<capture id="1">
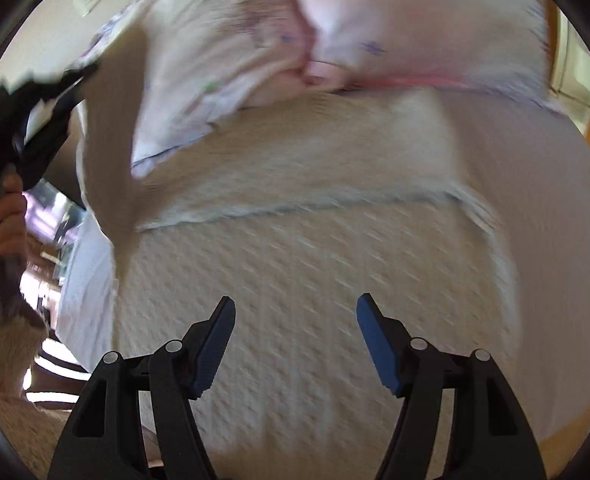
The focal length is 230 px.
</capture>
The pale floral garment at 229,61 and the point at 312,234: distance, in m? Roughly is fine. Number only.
0.28

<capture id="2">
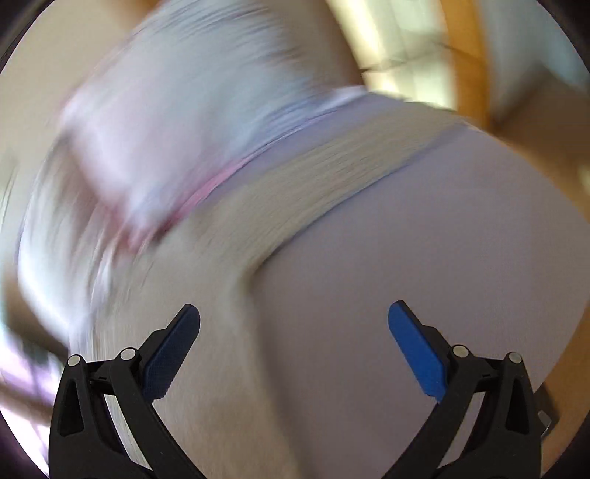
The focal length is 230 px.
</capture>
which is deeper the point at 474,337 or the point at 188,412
point at 188,412

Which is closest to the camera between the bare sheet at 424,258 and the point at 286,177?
bare sheet at 424,258

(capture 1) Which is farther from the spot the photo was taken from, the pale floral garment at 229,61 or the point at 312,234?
pale floral garment at 229,61

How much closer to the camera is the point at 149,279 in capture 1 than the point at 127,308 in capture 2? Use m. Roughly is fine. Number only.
0.07

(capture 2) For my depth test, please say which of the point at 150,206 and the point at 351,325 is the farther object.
point at 150,206

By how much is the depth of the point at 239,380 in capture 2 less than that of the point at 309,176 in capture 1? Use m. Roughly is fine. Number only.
0.04

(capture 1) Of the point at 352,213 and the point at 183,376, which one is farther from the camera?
point at 352,213

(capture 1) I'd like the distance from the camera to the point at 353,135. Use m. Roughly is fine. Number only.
0.23

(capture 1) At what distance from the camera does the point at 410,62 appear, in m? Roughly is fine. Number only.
0.22

